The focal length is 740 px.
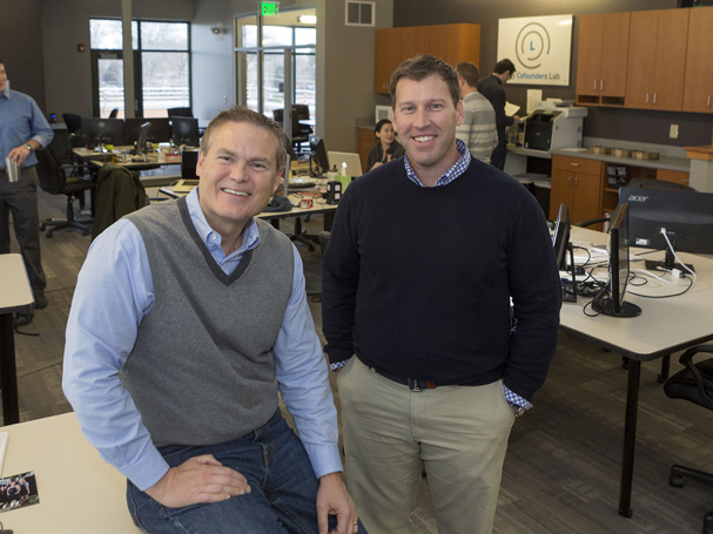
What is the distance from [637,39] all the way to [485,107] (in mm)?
2033

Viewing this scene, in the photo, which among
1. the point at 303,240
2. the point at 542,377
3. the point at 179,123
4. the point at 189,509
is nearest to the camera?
the point at 189,509

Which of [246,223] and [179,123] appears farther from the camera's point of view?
[179,123]

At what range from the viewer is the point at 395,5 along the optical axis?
10.7 meters

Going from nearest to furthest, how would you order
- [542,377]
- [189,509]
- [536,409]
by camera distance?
[189,509], [542,377], [536,409]

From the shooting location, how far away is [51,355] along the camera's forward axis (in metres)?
4.42

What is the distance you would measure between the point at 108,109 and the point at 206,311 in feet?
44.3

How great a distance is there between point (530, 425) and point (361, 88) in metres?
7.63

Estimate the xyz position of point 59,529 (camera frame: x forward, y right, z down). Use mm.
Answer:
(1457, -584, 517)

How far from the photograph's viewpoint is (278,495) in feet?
5.35

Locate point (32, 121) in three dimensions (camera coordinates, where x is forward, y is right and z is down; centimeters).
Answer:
(528, -231, -104)

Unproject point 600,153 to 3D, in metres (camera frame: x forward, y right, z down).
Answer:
(7.78, 2.55, -1.19)

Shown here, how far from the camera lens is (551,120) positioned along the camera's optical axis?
8.06 metres

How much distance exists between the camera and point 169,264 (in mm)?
1474

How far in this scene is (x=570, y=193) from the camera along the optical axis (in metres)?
7.90

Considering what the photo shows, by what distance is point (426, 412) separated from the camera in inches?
76.3

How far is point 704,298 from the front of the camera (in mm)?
3251

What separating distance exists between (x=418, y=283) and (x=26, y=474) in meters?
1.01

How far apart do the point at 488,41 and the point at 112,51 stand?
299 inches

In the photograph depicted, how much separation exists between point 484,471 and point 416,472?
9.0 inches

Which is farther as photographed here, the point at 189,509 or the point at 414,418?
the point at 414,418

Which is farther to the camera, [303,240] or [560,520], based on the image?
[303,240]

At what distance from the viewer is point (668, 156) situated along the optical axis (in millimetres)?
7554
